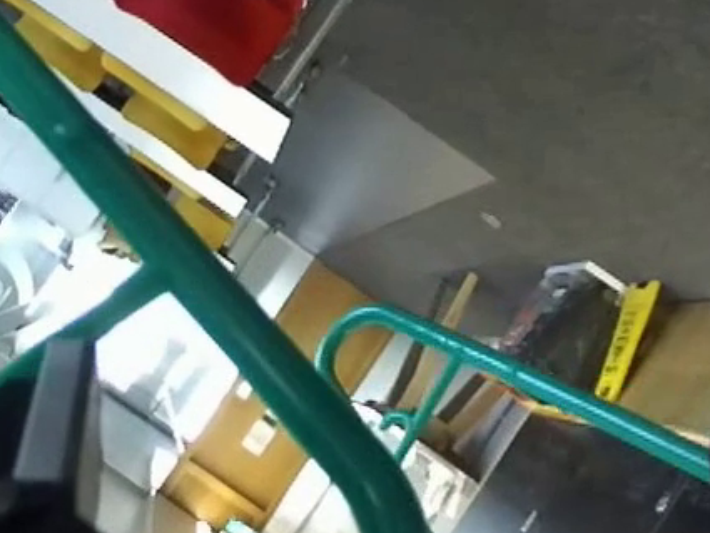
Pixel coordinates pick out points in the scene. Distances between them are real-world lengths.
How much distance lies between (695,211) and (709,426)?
802 millimetres

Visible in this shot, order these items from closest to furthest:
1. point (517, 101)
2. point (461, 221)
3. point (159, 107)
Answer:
point (517, 101)
point (159, 107)
point (461, 221)

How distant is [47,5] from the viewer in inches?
148.84

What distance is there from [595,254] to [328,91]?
1.444 m

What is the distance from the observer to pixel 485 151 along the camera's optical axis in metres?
5.018

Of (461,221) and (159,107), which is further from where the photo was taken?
(461,221)

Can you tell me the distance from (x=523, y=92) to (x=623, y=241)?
1.142 meters

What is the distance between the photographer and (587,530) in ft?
15.486

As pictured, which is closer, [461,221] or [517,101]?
[517,101]

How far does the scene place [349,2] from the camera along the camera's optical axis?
4.298 m

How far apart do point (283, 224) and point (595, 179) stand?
4778 millimetres

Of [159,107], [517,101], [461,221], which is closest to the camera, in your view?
[517,101]

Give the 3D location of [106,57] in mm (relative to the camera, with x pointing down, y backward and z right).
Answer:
(-830, -4429, -987)

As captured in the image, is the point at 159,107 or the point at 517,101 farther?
the point at 159,107

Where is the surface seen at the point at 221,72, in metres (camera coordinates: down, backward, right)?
(-0.554, -3.233, -0.384)

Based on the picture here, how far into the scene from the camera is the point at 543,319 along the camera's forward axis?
5.758 metres

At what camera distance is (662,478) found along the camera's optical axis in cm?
448.4

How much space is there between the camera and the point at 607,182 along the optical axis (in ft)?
14.874

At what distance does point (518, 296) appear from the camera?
685.2 centimetres

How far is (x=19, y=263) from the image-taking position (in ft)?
25.738

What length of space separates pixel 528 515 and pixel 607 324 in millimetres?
963

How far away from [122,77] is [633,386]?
2579 mm

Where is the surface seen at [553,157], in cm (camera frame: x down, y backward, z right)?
(-42.3, -459.2, 75.1)
